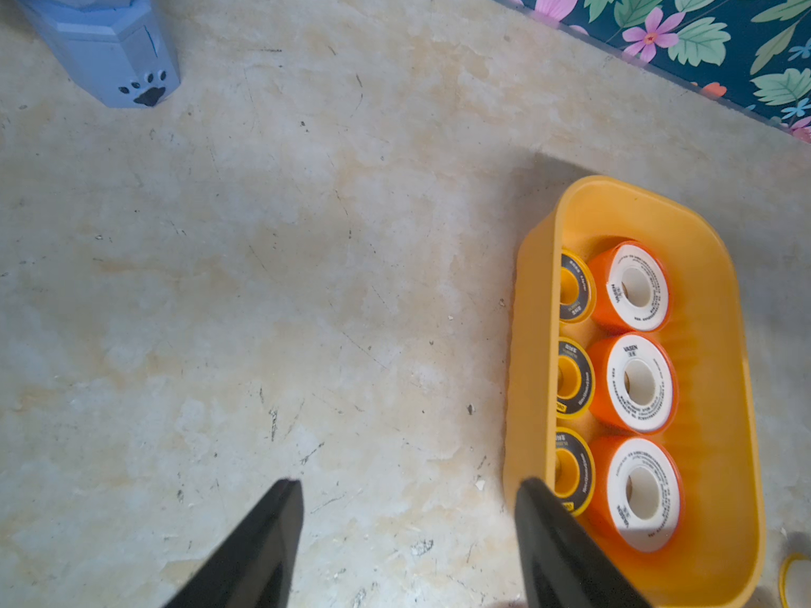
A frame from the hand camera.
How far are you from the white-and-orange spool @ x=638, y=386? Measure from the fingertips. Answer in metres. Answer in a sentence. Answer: The white-and-orange spool @ x=638, y=386 is located 0.255 m from the end effector's fingertips.
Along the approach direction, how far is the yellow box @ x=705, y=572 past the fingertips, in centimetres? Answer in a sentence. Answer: The remaining forward travel before the fingers are even with the yellow box @ x=705, y=572 is 6.2 cm.
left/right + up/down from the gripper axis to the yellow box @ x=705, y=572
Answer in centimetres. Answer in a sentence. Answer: Aligning the claw with the yellow box @ x=705, y=572 in the gripper frame takes 18.1 cm to the right and 15.7 cm down.
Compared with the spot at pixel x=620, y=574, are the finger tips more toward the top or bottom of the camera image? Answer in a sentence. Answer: The finger tips are closer to the top edge than the spot at pixel x=620, y=574.
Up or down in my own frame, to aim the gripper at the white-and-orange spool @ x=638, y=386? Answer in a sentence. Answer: In the gripper frame, the vertical direction toward the white-and-orange spool @ x=638, y=386 is down.
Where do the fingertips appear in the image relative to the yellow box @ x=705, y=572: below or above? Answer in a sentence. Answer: In the image, the fingertips are above the yellow box @ x=705, y=572.
